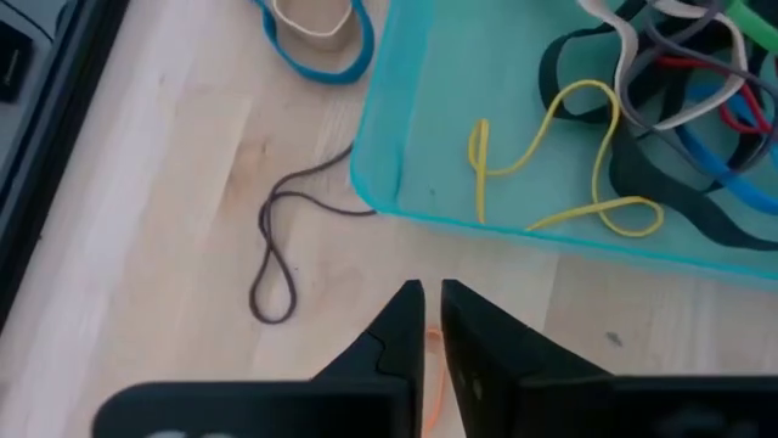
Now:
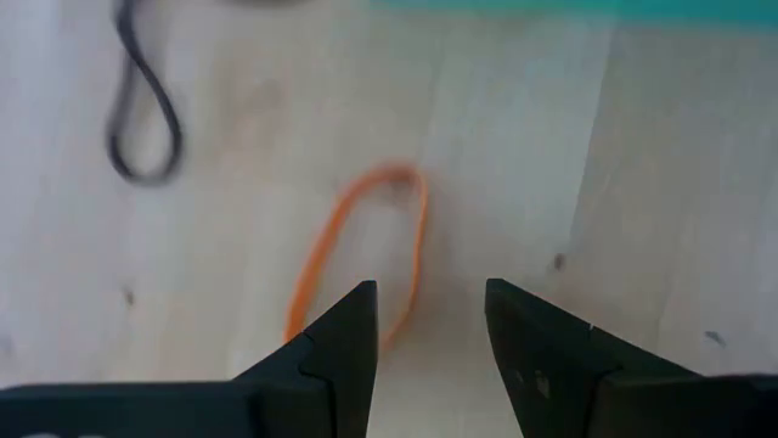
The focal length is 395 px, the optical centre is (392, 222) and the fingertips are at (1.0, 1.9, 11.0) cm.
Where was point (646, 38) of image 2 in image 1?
[576, 263]
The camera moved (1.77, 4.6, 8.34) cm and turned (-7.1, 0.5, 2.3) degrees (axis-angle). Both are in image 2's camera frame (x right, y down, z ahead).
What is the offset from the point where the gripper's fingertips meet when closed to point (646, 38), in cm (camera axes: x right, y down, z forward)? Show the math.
In image 1: (576, 263)
Lens distortion: small
With the camera's turn undone = (576, 263) rotated by (7.1, -0.5, -2.3) degrees = (572, 207)
Disparity in y = 207 − 38 = 169 px
Pixels from centre = 207 − 222 = -15 px
Depth = (focal length × move down − pixels from centre × move ahead) ÷ disparity = (395 × 4.6 − (-15) × 8.34) ÷ 169 = (1817 − (-125.1)) ÷ 169 = 1942.1 ÷ 169 = 11.5 cm
Right of the camera = (x − centre x) × depth ÷ focal length = (646 − 392) × 11.5 ÷ 395 = 7.4 cm
Down from the camera = (y − centre y) × depth ÷ focal length = (38 − 222) × 11.5 ÷ 395 = -5.4 cm
Offset = (right, down, depth) − fingertips = (7.4, -5.4, 11.5) − (1.0, 1.9, 11.0) = (6.4, -7.3, 0.5) cm
Between the fingers? no
